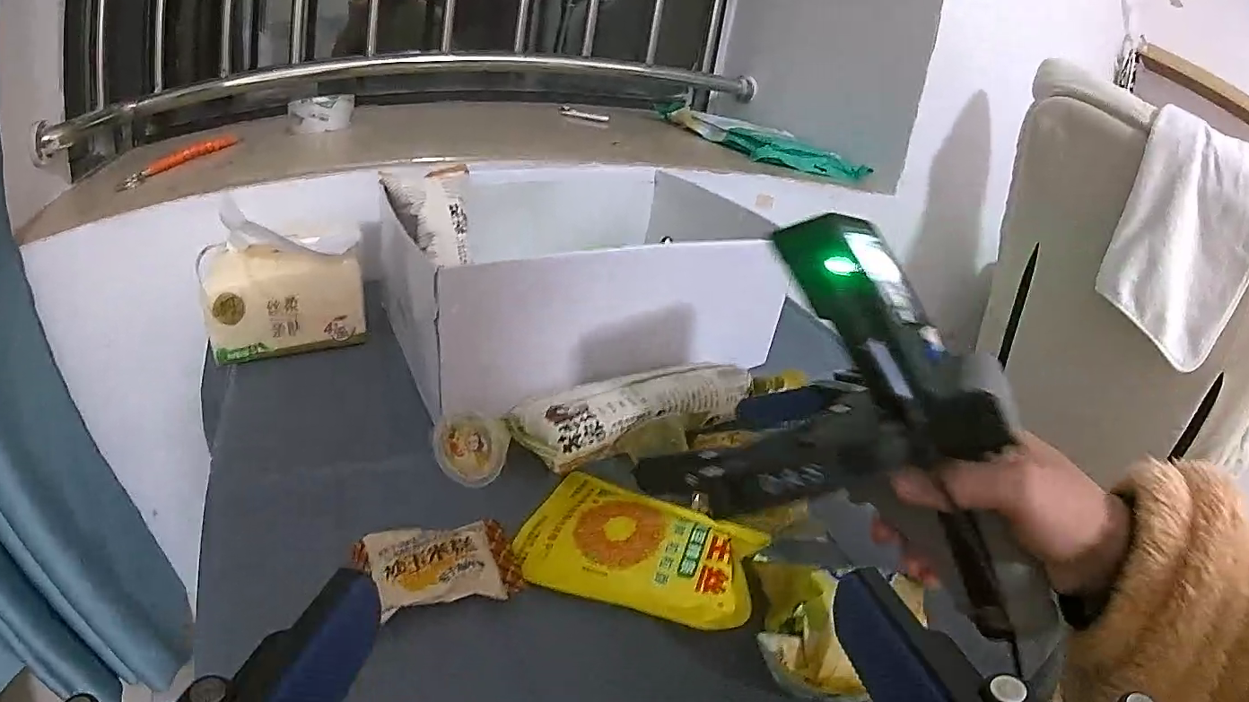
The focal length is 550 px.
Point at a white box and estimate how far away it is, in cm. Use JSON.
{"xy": [605, 321], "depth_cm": 34.9}
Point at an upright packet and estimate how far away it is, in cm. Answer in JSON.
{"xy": [434, 213], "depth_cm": 38.4}
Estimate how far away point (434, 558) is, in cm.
24.8
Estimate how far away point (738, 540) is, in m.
0.28
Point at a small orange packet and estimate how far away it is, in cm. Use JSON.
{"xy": [434, 567], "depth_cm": 24.4}
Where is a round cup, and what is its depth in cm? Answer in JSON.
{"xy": [470, 446], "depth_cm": 31.0}
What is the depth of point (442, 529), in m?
0.29
